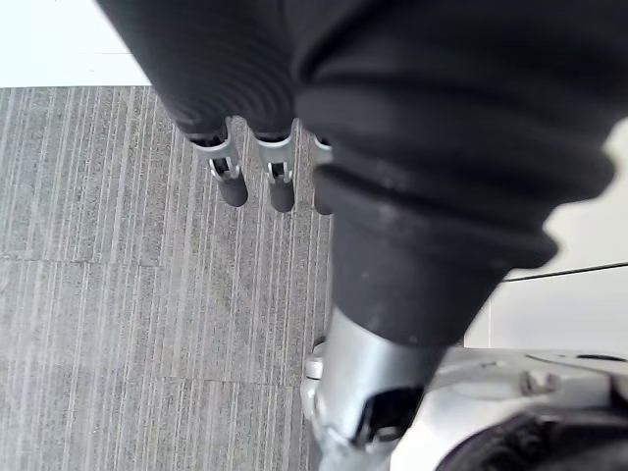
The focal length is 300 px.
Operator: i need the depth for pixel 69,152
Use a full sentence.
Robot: Seen from the camera, pixel 69,152 lies at a depth of 60.2 centimetres.
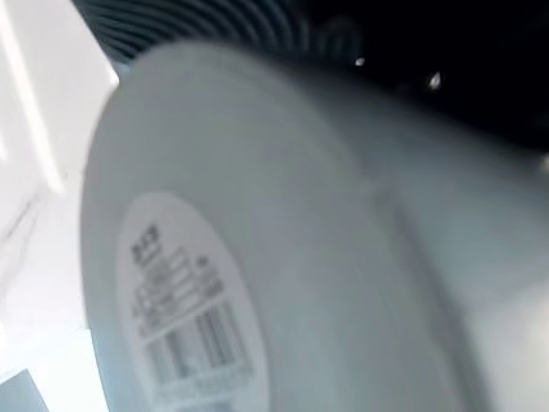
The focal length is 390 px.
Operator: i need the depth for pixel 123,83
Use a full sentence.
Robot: Seen from the camera, pixel 123,83 lies at a depth of 7.3 centimetres.
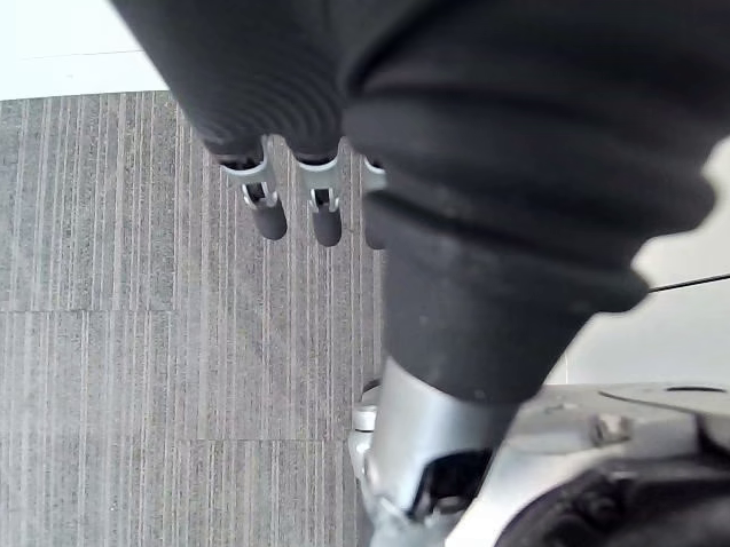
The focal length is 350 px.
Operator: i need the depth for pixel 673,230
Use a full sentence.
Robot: Seen from the camera, pixel 673,230 lies at a depth of 6.2 centimetres.
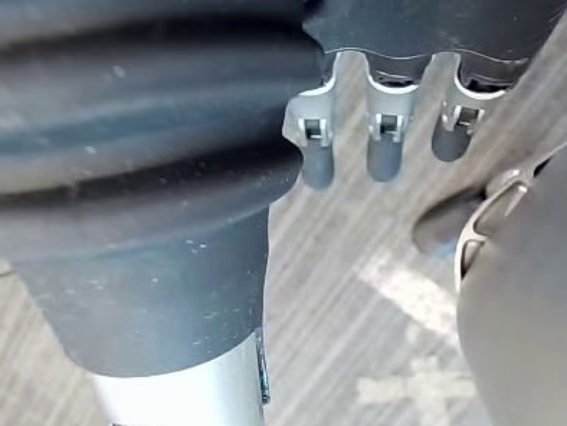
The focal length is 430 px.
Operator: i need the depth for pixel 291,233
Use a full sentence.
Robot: Seen from the camera, pixel 291,233 lies at a depth of 67.7 centimetres.
